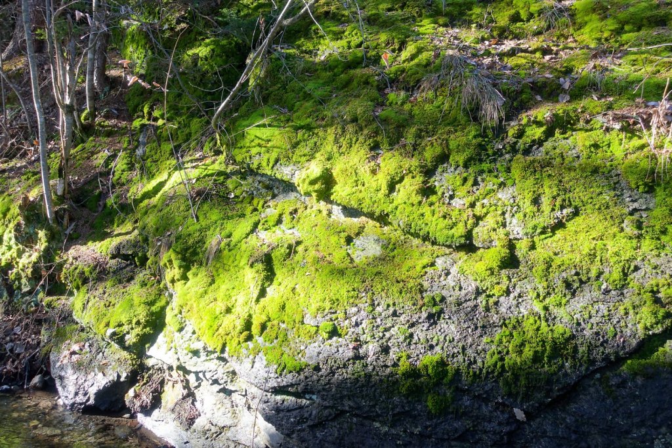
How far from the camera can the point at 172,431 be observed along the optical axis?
3928 millimetres

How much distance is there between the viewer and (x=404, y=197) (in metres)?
3.85

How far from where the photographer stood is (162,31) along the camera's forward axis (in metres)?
6.27

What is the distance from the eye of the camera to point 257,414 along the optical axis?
3.58m

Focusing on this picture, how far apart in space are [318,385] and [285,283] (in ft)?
3.02

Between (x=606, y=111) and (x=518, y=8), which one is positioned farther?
(x=518, y=8)

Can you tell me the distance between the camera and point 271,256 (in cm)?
402

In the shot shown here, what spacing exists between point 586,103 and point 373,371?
9.88 ft

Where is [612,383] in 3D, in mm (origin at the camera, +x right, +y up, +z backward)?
(1763, -1016, -2803)

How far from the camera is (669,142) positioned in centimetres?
339

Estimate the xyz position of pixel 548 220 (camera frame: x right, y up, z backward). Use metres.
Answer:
(1.67, 0.03, -3.44)

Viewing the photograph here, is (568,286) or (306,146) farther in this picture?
(306,146)

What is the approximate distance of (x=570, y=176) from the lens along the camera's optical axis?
3568mm

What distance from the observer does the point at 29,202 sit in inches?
214

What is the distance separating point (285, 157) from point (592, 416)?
3.36 meters

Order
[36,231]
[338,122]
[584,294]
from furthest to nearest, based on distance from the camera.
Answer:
[36,231] → [338,122] → [584,294]

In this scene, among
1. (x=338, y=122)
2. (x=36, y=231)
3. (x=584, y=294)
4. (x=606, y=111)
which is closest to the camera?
(x=584, y=294)

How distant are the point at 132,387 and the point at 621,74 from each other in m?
5.43

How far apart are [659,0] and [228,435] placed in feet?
19.9

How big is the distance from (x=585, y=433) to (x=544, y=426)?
243 mm

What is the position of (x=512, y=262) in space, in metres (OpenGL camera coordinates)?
(1.37, -0.30, -3.41)

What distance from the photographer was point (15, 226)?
554 centimetres

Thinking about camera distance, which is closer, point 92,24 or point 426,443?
point 426,443
